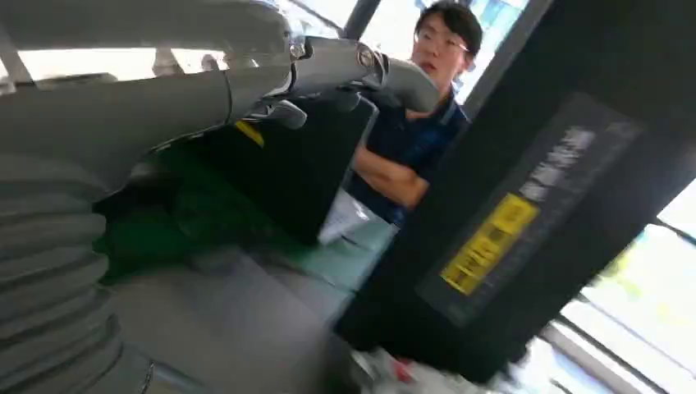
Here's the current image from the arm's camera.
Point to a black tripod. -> The camera can't see the black tripod from here.
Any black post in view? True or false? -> true
